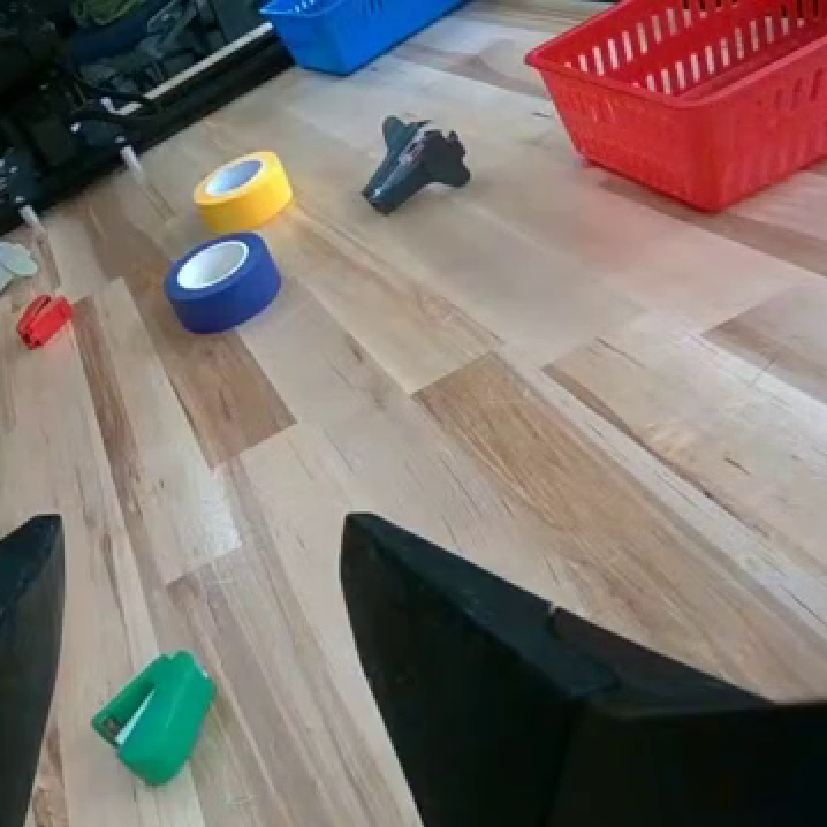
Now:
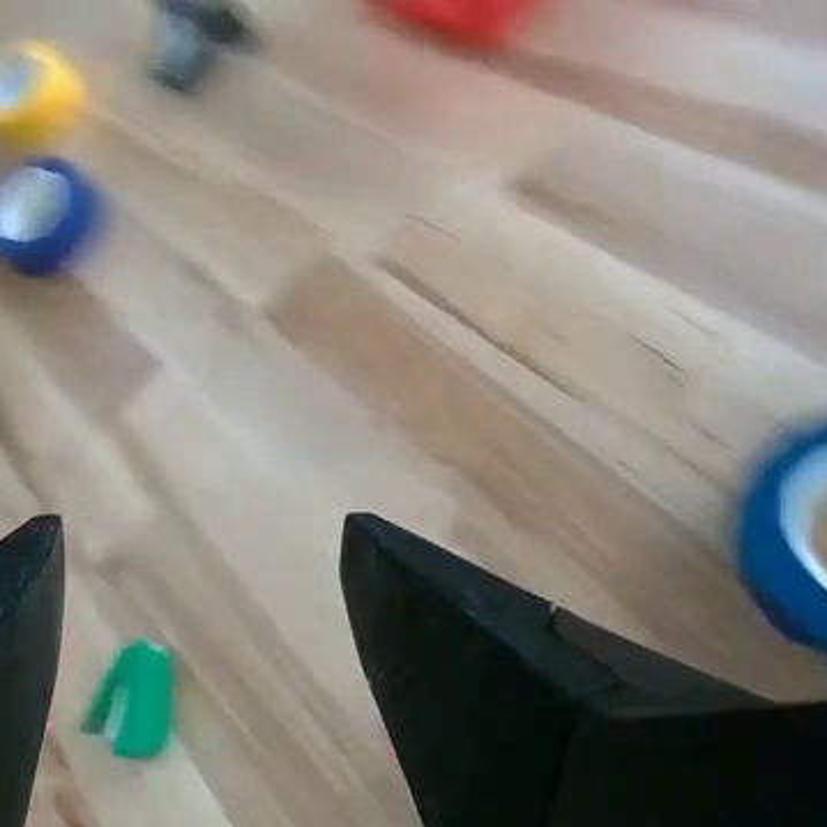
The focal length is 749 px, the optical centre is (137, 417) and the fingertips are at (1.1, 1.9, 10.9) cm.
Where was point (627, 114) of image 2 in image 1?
out of view
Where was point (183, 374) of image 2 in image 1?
[313, 431]
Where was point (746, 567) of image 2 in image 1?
out of view
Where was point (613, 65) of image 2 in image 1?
out of view
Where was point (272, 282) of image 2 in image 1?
[428, 369]
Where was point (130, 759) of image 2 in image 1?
[130, 768]
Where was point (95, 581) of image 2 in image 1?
[154, 594]
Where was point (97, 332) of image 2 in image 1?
[241, 385]
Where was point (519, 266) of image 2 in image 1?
[707, 397]
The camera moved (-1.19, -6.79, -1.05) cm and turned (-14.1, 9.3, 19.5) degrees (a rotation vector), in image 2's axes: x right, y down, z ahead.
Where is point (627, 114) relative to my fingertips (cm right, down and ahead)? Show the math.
In image 1: out of view, so can't triangulate
Depth ~ 25.8 cm
Right of the camera ~ 17.1 cm
Down from the camera ~ -10.6 cm
Offset = (right, down, depth) - fingertips = (17.1, -10.6, 25.8) - (1.1, 1.9, 10.9) = (16.0, -12.5, 14.9) cm
Between the fingers? no
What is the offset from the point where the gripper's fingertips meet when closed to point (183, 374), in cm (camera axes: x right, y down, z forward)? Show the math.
In image 1: (313, 431)
Lens distortion: small
Corrected for the turn = (313, 431) rotated by (14.1, -9.3, -19.5) degrees = (157, 208)
Disparity in y = 208 - 374 = -166 px
Pixels from centre = 208 - 417 = -209 px
Depth = (focal length * move down - pixels from centre * move ahead) / disparity = (749 * (-6.79) - (-209) * (-1.05)) / (-166) = (-5085.71 - 219.45) / (-166) = -5305.16 / (-166) = 32.0 cm
Right of the camera = (x - centre x) * depth / focal length = (183 - 137) * 32.0 / 749 = 2.0 cm
Down from the camera = (y - centre y) * depth / focal length = (374 - 417) * 32.0 / 749 = -1.8 cm
Offset = (right, down, depth) - fingertips = (2.0, -1.8, 32.0) - (1.1, 1.9, 10.9) = (0.9, -3.7, 21.1) cm
Between the fingers? no
